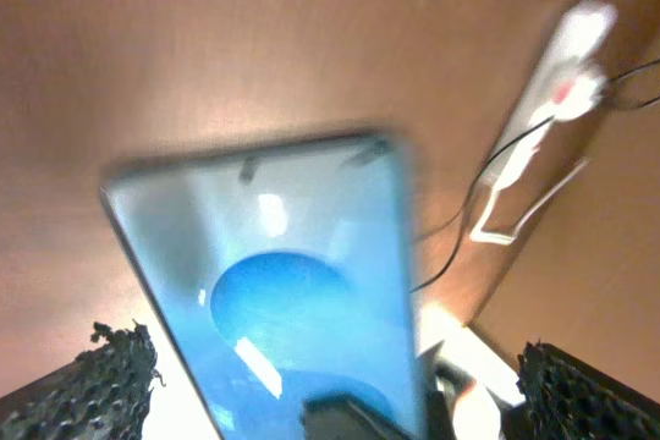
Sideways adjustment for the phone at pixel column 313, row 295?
0.8 centimetres left
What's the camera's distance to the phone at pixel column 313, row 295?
10.5 centimetres
